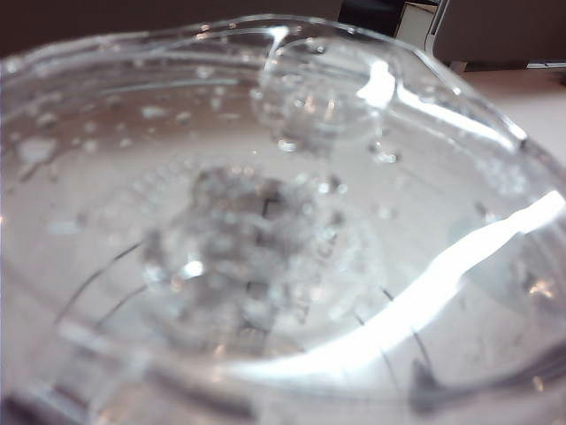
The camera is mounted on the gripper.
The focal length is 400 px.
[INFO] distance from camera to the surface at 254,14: 37.9 centimetres
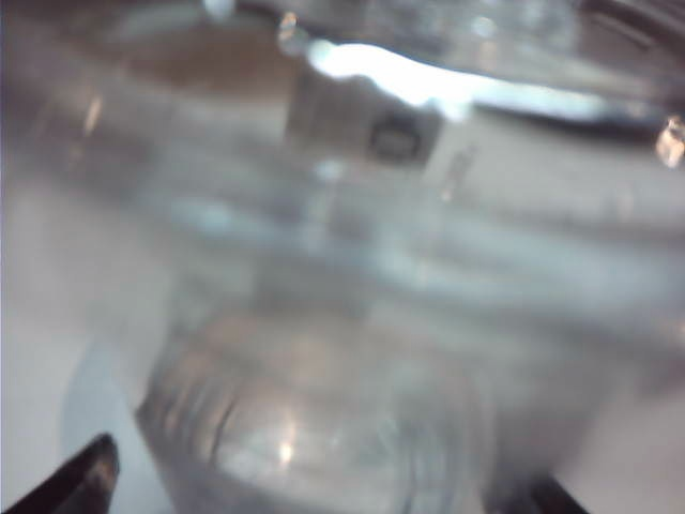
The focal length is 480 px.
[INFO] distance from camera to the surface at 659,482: 14.6 centimetres
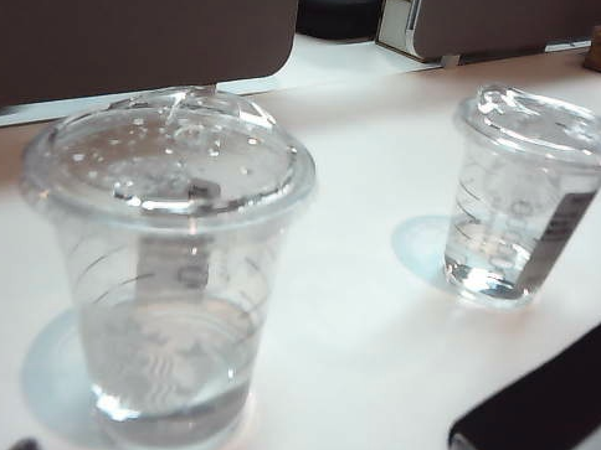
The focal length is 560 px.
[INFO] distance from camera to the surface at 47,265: 32.3 centimetres
